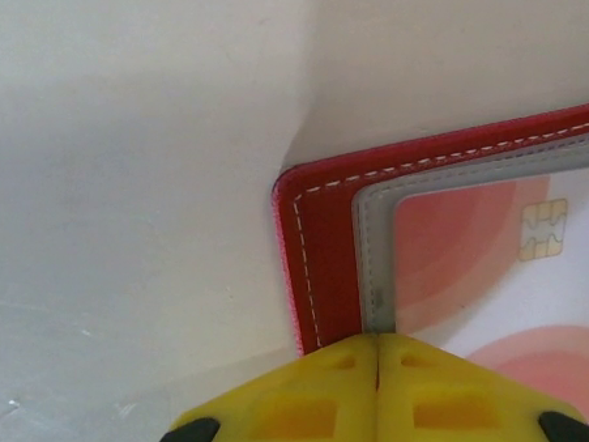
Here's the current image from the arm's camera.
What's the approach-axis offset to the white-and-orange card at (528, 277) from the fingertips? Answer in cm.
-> 0.8 centimeters
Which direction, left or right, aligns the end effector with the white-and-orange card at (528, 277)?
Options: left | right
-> right
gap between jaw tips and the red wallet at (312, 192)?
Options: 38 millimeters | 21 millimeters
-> 38 millimeters
